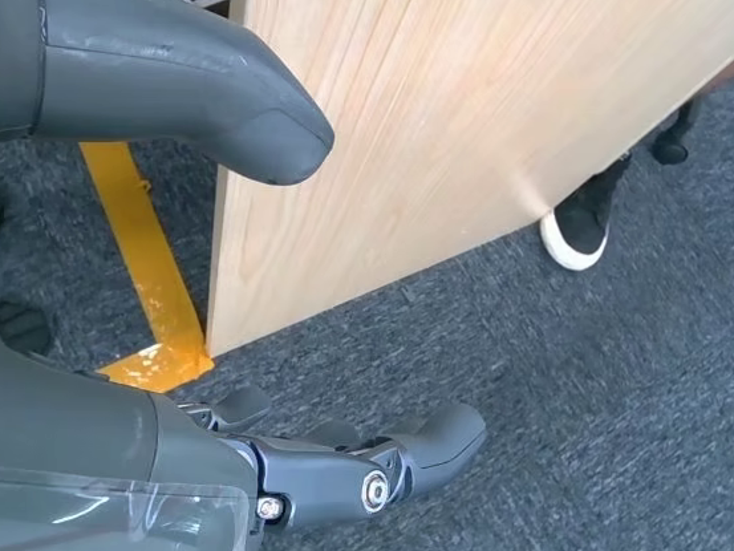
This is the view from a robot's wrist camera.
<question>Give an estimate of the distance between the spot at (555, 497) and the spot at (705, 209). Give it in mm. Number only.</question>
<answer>786</answer>
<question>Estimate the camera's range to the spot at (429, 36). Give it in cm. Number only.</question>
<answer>34.5</answer>
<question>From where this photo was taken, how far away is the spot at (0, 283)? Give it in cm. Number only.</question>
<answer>79.7</answer>
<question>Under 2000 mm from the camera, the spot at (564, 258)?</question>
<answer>yes</answer>
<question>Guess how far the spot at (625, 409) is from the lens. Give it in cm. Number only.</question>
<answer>104.9</answer>
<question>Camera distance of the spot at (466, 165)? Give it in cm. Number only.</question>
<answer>60.7</answer>
